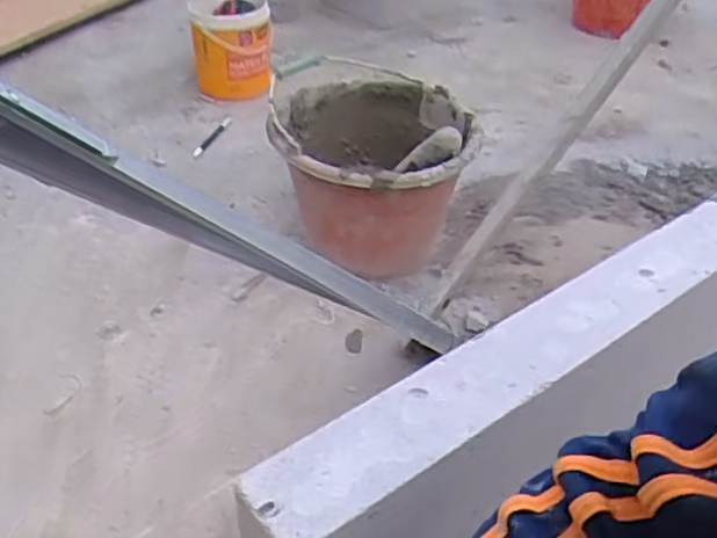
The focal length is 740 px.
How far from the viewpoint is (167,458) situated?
0.790 meters

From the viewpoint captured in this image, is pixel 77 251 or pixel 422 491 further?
pixel 77 251

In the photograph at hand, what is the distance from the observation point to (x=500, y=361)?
1.973 feet

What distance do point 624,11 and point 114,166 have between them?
2.063m

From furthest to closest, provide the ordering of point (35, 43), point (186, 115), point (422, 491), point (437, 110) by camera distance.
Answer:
point (35, 43) > point (186, 115) > point (437, 110) > point (422, 491)

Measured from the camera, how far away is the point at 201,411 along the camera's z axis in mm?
840

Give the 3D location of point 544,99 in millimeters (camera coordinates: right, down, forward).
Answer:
(370, -338, 1468)

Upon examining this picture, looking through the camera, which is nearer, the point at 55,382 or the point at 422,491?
the point at 422,491

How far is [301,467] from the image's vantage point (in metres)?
0.527

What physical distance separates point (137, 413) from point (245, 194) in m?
0.470

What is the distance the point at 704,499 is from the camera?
30.1cm

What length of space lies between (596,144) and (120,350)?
880 millimetres

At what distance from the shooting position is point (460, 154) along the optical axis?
91.2 cm

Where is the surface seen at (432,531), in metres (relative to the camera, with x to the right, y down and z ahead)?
(0.054, 0.194, 0.545)

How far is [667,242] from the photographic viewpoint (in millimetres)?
739

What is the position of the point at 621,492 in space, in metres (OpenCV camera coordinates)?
(0.136, 0.115, 0.382)

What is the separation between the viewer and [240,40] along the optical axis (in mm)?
1410

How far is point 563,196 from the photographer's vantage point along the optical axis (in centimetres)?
121.9

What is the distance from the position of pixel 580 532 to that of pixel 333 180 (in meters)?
0.585

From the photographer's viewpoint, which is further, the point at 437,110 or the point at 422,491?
the point at 437,110

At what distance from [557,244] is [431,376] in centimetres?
59.0

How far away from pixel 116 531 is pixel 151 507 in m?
0.039

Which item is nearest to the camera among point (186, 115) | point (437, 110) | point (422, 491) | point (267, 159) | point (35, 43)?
point (422, 491)
